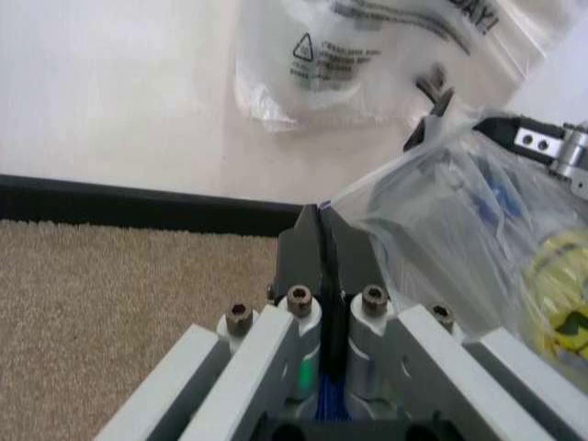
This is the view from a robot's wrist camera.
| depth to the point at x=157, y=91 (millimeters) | 300 |
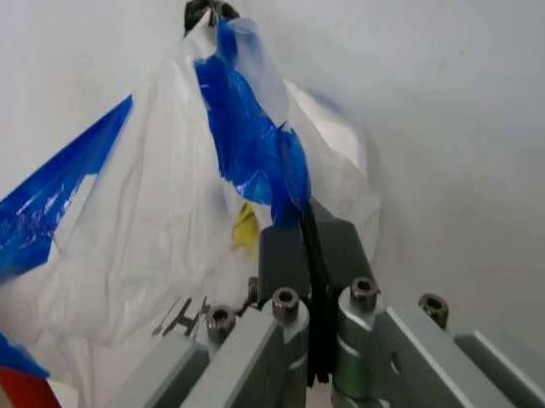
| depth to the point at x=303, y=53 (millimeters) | 408 |
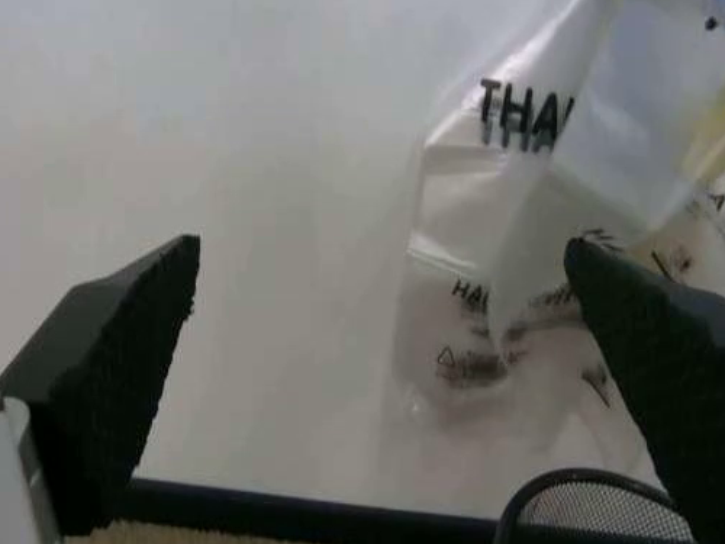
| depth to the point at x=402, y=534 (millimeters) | 617 |
